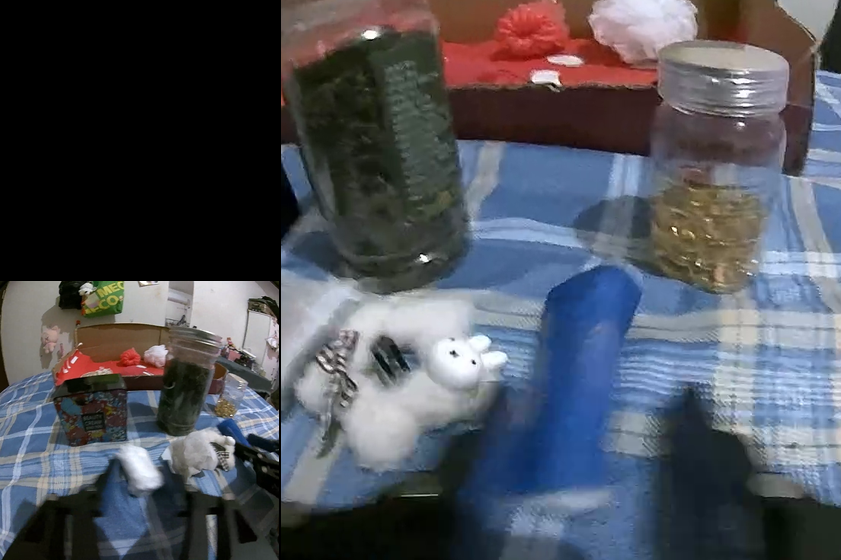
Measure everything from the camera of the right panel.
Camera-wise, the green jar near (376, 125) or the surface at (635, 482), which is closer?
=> The surface at (635, 482).
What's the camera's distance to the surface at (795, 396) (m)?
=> 0.121 m.
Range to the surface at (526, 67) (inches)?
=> 14.2 in.
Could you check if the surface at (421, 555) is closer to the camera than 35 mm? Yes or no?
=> No.
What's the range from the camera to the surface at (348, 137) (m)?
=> 0.130 m.
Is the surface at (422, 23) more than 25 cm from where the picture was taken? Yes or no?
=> No.
